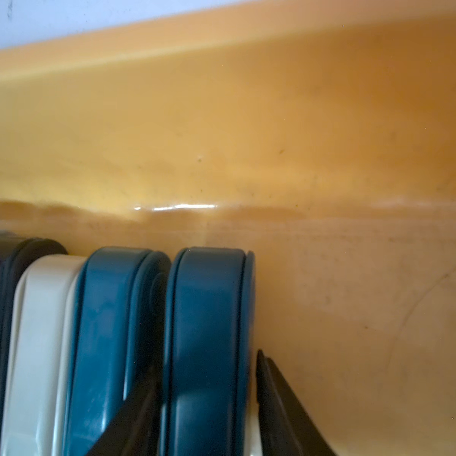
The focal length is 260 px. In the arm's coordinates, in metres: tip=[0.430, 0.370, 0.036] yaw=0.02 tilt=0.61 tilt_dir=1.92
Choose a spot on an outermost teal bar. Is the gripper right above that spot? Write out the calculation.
Outermost teal bar: pixel (207, 335)
Spot straight below the gripper: (218, 373)
Error right in the image ≈ -0.001 m
Error up in the image ≈ 0.017 m
Image right, in the arm's axes = (cos(yaw), sin(yaw)) = (cos(0.02), sin(0.02)) = (1.000, 0.020)
Image up, in the arm's axes = (-sin(yaw), cos(yaw)) = (-0.020, 1.000)
Move = error right × image right + error up × image up = -0.001 × (1.000, 0.020) + 0.017 × (-0.020, 1.000) = (-0.001, 0.017) m
Goal = tip + move = (0.430, 0.370) + (-0.001, 0.017) = (0.429, 0.387) m
Length of the move = √((-0.001)² + 0.017²) = 0.017 m
Lined up (within 0.02 m)? 0.017 < 0.02, so yes
